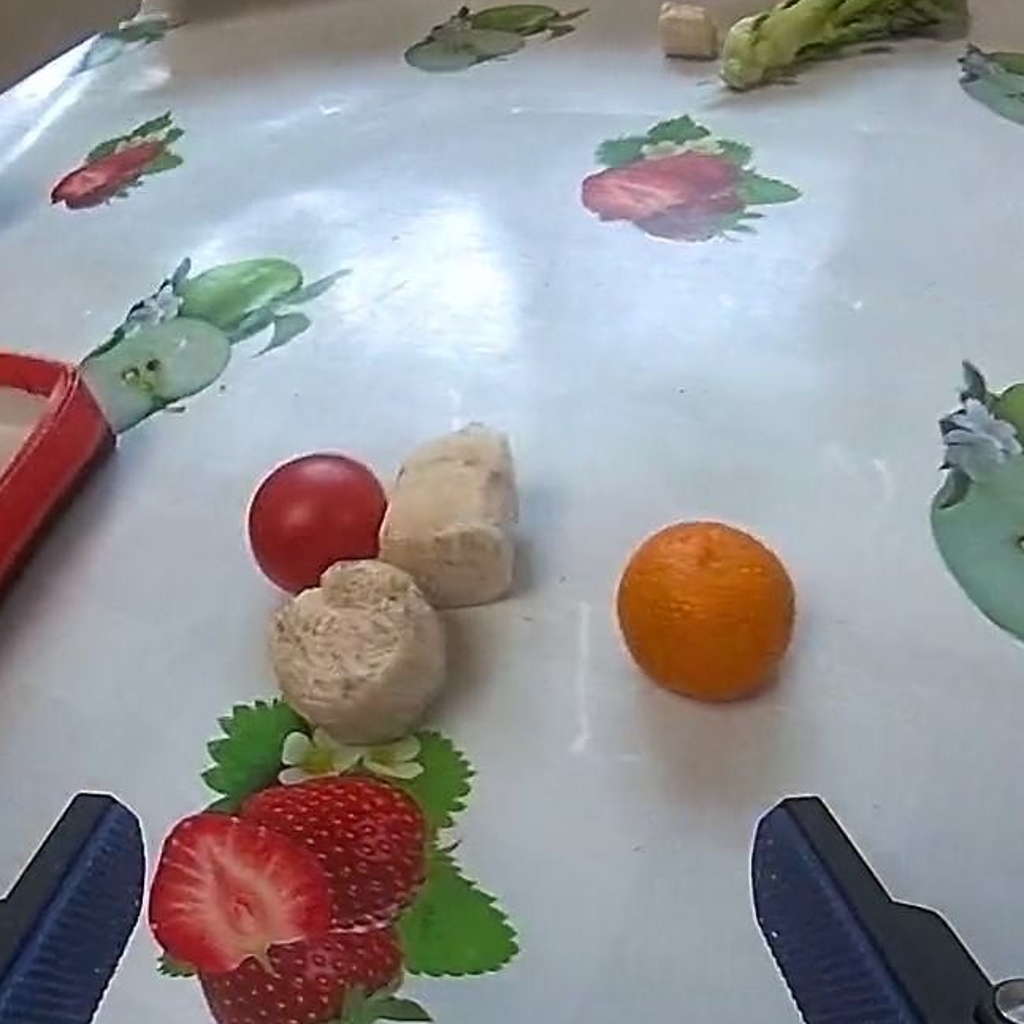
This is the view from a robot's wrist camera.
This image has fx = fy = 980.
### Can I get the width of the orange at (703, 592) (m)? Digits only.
0.04

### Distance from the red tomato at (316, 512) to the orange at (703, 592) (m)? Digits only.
0.08

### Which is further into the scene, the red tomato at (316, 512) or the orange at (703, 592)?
red tomato

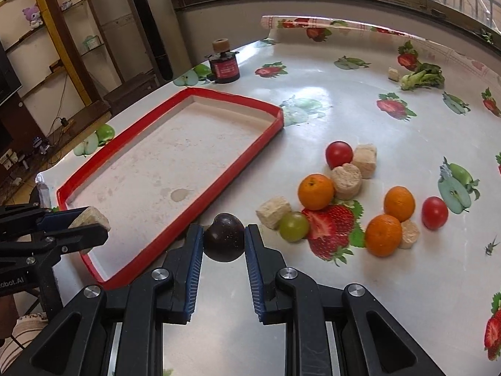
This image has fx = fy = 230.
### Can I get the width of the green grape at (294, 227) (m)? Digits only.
0.03

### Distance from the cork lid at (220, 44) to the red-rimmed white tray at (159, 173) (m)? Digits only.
0.28

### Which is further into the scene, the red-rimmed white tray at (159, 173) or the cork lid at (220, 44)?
cork lid

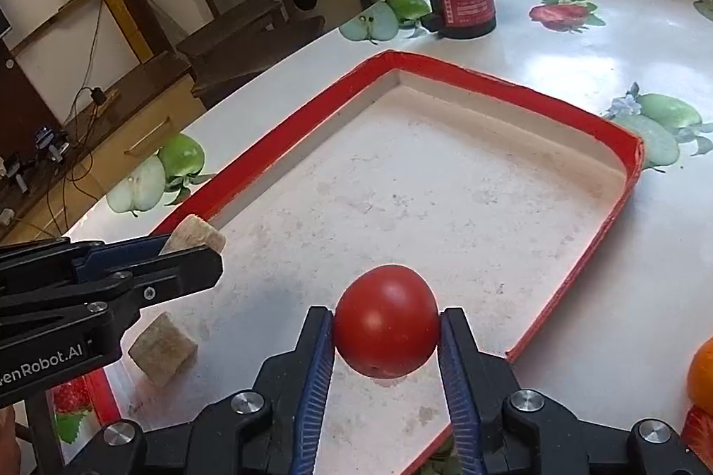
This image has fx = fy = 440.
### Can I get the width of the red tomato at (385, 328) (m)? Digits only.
0.03

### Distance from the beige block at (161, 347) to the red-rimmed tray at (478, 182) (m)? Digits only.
0.20

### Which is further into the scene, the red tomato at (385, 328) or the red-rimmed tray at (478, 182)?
red-rimmed tray

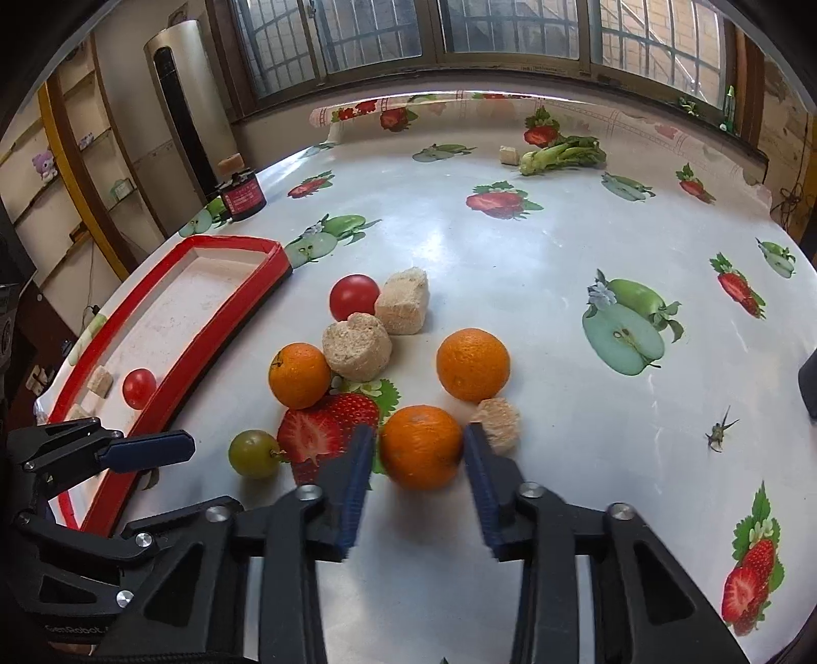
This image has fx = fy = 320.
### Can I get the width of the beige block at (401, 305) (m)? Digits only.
0.03

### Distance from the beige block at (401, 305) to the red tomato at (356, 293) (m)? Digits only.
0.03

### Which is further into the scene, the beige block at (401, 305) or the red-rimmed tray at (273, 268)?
red-rimmed tray

